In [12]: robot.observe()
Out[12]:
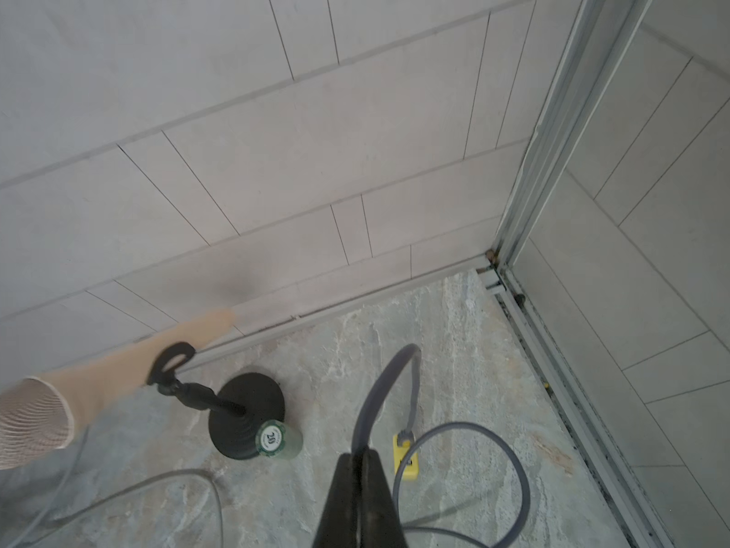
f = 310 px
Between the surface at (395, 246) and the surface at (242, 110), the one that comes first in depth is the surface at (242, 110).
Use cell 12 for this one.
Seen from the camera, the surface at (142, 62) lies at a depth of 20.9 cm.
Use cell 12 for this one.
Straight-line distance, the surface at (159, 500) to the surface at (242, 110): 49.1 cm.
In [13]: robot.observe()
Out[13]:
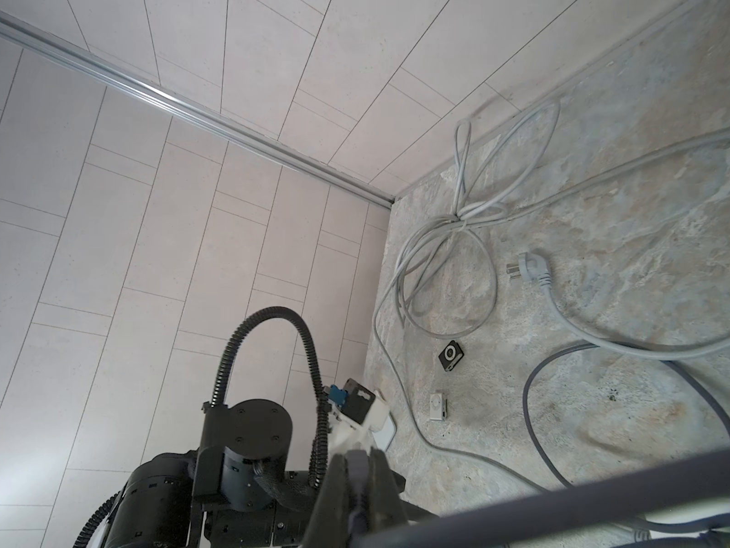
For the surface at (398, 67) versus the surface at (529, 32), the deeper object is the surface at (398, 67).
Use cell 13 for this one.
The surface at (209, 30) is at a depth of 50.8 cm.
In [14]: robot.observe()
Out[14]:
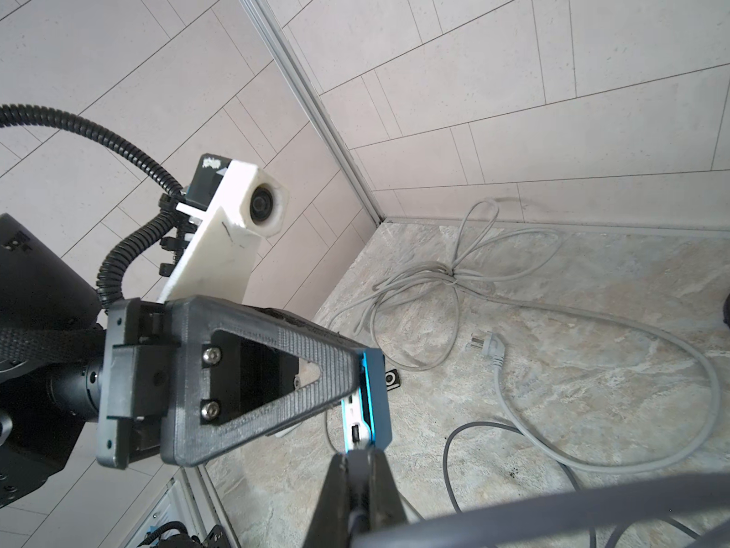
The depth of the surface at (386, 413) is 11.5 cm.
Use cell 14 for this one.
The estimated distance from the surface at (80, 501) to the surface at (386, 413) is 81.6 cm.
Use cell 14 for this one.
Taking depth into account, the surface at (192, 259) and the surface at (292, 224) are 60.4 cm apart.
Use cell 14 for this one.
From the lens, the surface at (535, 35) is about 41.1 cm away.
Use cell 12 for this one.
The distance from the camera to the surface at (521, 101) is 32.4 cm.
